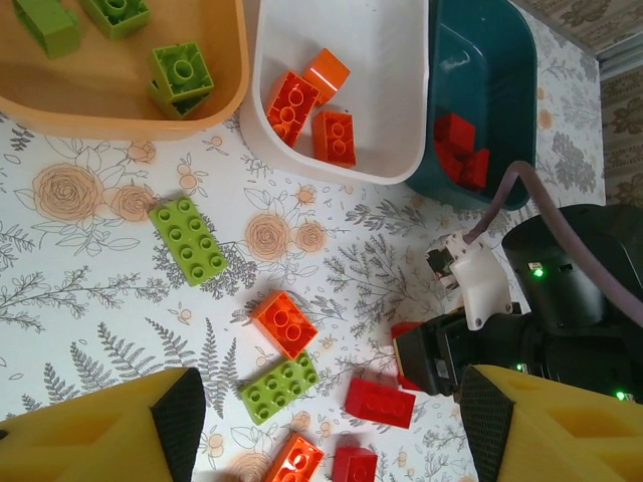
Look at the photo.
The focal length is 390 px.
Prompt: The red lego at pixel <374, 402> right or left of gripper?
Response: right

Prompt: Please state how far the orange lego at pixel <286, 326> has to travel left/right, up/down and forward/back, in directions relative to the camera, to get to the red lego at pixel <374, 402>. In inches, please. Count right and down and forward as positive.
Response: (+2.9, +2.9, +1.3)

